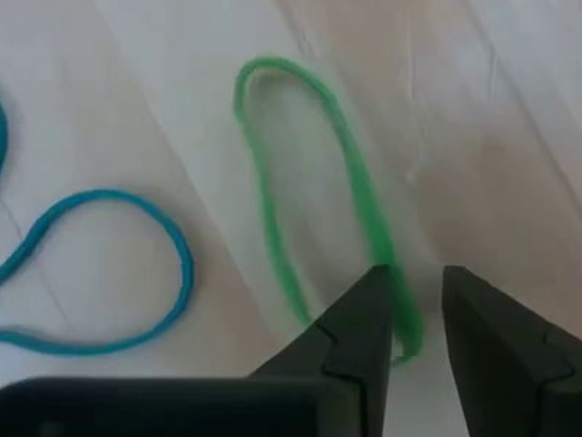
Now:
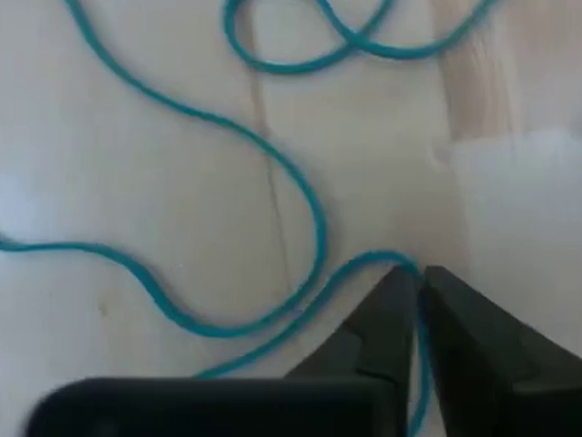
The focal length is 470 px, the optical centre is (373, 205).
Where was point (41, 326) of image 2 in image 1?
out of view
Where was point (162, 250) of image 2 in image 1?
out of view
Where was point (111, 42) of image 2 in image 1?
out of view
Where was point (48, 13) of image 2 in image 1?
out of view
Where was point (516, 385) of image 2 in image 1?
on the gripper
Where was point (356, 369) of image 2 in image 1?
on the gripper
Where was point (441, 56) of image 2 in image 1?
out of view
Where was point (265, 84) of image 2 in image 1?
out of view
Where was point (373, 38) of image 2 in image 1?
out of view
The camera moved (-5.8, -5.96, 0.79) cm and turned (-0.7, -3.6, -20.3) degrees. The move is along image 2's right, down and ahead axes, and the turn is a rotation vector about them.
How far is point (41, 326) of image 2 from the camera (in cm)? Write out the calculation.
Same point in image 1: out of view, so can't triangulate
Estimated depth ≈ 12.3 cm
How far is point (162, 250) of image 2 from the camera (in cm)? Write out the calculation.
Same point in image 1: out of view, so can't triangulate
Estimated depth ≈ 11.9 cm
